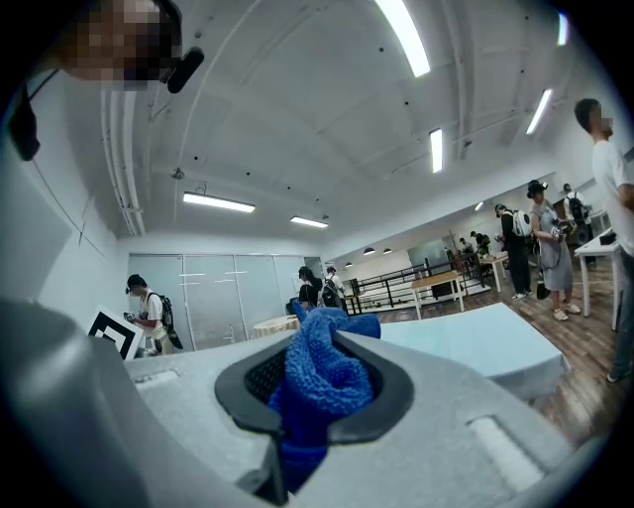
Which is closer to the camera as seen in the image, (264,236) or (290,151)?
(290,151)

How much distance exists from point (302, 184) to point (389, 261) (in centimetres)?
565.3

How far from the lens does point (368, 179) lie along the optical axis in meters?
3.678

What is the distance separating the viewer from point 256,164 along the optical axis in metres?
2.516

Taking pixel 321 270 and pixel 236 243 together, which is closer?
pixel 236 243

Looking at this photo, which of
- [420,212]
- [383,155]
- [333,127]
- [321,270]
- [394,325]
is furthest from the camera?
[321,270]

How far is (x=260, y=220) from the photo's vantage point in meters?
3.932

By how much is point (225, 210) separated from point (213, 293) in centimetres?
196.0

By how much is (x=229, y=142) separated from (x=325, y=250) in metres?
4.470

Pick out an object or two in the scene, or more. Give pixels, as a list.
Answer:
- blue cloth (323, 382)

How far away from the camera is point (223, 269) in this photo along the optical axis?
293.2 centimetres

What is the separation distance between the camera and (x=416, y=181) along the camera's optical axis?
3505 mm

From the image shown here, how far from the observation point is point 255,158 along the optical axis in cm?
237.4

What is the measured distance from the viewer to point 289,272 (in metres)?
4.234

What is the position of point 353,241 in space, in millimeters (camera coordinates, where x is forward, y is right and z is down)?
(4923, 1138, -482)

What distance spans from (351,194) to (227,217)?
137.53 inches

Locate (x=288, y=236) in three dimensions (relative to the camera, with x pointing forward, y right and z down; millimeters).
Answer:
(4602, -954, -606)

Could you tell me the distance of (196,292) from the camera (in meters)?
2.395
